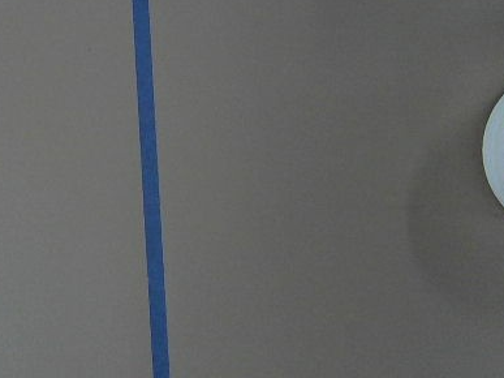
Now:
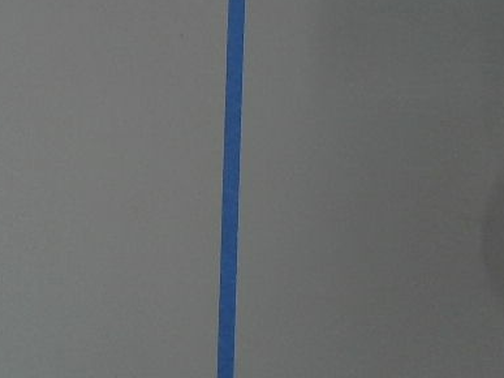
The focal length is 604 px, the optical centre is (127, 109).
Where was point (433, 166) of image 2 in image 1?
[350, 157]
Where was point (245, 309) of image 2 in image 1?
[176, 315]
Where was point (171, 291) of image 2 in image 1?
[101, 304]
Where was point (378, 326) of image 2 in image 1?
[310, 321]
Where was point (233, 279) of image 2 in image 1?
[162, 287]
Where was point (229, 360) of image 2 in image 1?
[165, 367]
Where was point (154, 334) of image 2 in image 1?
[88, 347]
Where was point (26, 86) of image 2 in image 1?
out of view
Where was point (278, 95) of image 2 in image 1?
[190, 101]
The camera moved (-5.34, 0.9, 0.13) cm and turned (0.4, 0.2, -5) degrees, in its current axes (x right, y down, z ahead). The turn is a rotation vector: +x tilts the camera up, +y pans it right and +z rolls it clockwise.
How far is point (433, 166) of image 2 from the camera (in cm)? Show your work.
Match in image 1: (350, 157)
Lens distortion: small
Without the rotation = (350, 157) rotated by (-0.4, -0.2, 5) degrees = (343, 180)
Parallax in x = 343 − 433 = -90 px
Pixels from centre = 343 − 127 = 216 px
Depth = (focal length × move right − pixels from centre × move ahead) ÷ parallax = (604 × (-5.34) − 216 × 0.13) ÷ (-90) = (-3225.36 − 28.08) ÷ (-90) = -3253.44 ÷ (-90) = 36.1 cm
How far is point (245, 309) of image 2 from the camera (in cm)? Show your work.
Match in image 1: (176, 315)
Lens distortion: small
Without the rotation = (176, 315) rotated by (-0.4, -0.2, 5) degrees = (156, 323)
Parallax in x = 156 − 245 = -89 px
Pixels from centre = 156 − 127 = 29 px
Depth = (focal length × move right − pixels from centre × move ahead) ÷ parallax = (604 × (-5.34) − 29 × 0.13) ÷ (-89) = (-3225.36 − 3.77) ÷ (-89) = -3229.13 ÷ (-89) = 36.3 cm
